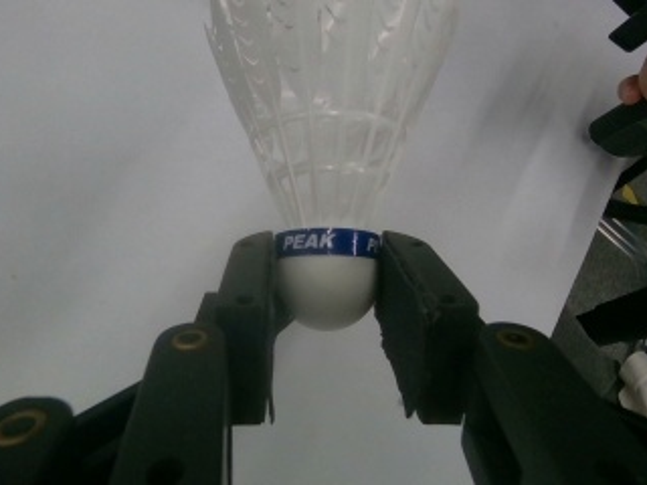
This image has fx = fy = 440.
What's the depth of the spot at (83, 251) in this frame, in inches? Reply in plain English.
That's 7.8 inches.
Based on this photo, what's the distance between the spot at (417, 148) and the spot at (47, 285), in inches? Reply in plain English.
Straight line: 9.0 inches.
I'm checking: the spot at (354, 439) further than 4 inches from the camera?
yes
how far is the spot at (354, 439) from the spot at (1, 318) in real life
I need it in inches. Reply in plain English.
Around 6.9 inches.
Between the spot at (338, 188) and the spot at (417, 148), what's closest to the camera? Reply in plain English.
the spot at (338, 188)
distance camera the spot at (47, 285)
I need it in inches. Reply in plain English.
Looks like 7.4 inches.
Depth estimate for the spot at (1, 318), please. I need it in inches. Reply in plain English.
Its depth is about 7.0 inches.
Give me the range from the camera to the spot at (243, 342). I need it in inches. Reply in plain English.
It's 2.9 inches away.
